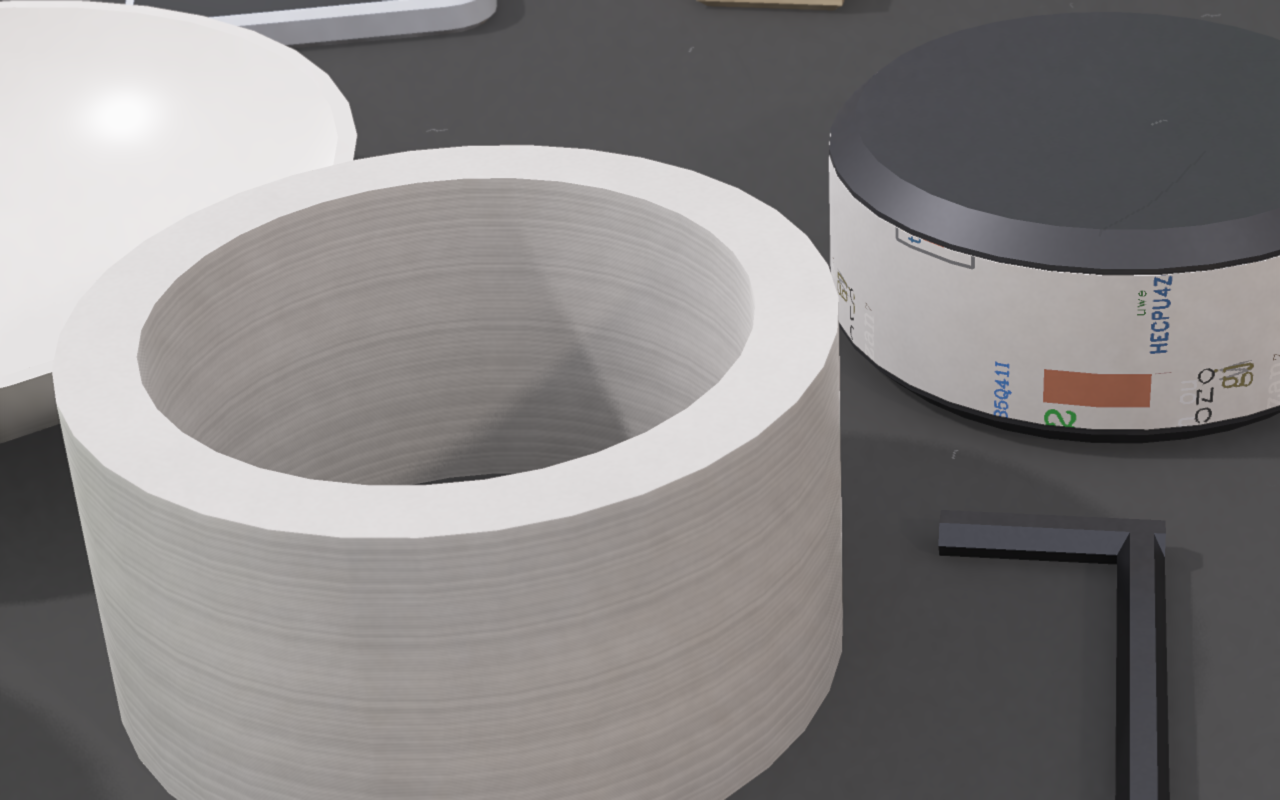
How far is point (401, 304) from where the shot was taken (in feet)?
1.144

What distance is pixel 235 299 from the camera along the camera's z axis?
0.332 m

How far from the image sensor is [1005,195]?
0.356 metres

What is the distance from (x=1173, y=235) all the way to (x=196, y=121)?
0.589ft

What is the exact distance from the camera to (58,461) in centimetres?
37.5

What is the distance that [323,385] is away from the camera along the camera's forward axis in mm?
349

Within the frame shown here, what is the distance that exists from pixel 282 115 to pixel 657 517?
0.172 m

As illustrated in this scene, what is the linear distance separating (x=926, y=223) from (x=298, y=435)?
94 millimetres

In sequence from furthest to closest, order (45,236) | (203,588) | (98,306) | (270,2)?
1. (270,2)
2. (45,236)
3. (98,306)
4. (203,588)

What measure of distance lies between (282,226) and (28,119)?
13.3 cm

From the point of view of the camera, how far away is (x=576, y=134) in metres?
0.463

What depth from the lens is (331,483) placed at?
27.7 cm

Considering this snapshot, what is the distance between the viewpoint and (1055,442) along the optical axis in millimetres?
364

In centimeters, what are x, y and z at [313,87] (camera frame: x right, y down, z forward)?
(-5.4, -5.2, 41.7)

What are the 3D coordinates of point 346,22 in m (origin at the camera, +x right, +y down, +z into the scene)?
(-0.059, -0.076, 0.501)

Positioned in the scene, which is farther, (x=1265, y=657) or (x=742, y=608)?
(x=1265, y=657)

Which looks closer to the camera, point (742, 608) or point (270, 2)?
point (742, 608)
